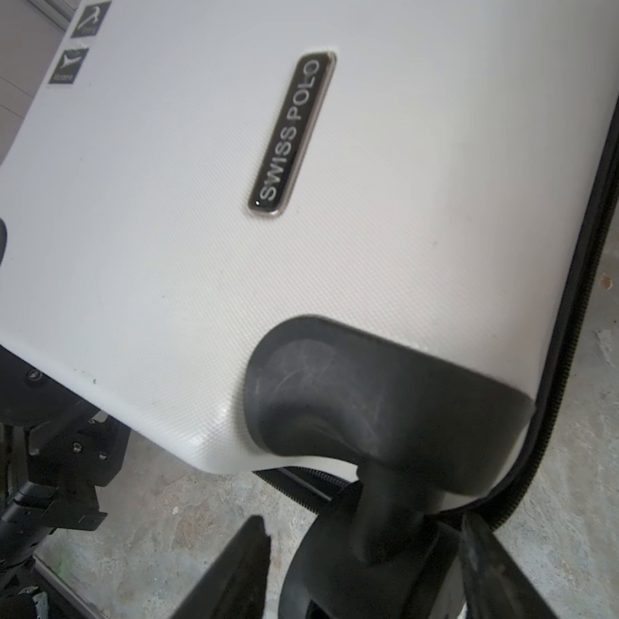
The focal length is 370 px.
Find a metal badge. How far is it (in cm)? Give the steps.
Pixel: (281, 163)
Opposite edges: (263, 214), (319, 52)
Apparent size = √((319 - 263)² + (214 - 52)²) = 171 px
Real size ≈ 5.8 cm
Depth = focal length × real size / apparent size = 370 × 5.8 / 171 = 12.5 cm
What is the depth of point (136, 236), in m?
0.147
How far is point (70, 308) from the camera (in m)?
0.155
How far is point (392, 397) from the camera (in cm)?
8.9
